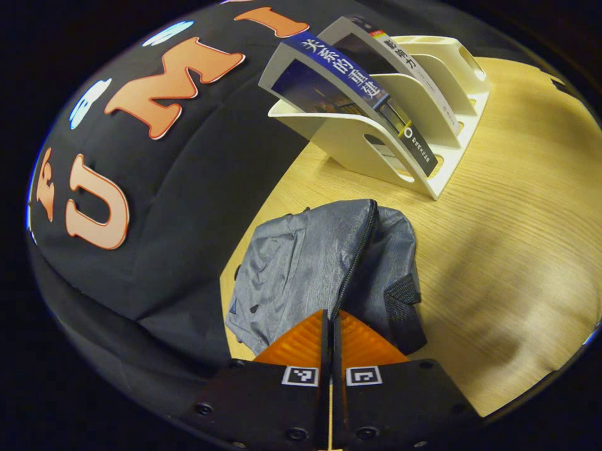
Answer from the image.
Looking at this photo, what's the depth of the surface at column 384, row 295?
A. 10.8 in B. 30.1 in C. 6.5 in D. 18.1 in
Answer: C
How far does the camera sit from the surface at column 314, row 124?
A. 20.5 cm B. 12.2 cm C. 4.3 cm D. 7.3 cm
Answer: A
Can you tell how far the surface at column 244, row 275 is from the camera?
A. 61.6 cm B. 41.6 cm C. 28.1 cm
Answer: B
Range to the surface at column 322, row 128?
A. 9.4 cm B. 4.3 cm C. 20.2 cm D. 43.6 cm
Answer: C
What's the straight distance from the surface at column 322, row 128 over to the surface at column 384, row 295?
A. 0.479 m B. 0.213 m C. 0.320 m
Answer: B
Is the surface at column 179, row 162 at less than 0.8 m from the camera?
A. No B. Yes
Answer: B
